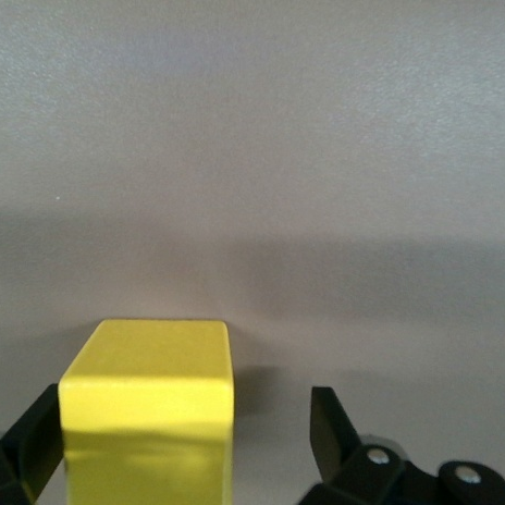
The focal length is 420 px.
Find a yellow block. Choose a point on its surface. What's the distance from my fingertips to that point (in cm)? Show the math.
Where the fingertips would meet: pixel (195, 398), depth ≈ 16.4 cm
Yellow block: pixel (147, 390), depth ≈ 12.1 cm
Forward = object depth − fingertip depth = 12.1 − 16.4 = -4.3 cm
Right of the fingertips ≈ -1.1 cm
Down from the fingertips ≈ -1.8 cm
Distance = √(forward² + right² + down²) = √((-4.3)² + (-1.1)² + (-1.8)²) = 4.8 cm
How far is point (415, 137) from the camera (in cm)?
15.5
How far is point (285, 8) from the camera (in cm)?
14.5
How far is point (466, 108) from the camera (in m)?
0.154
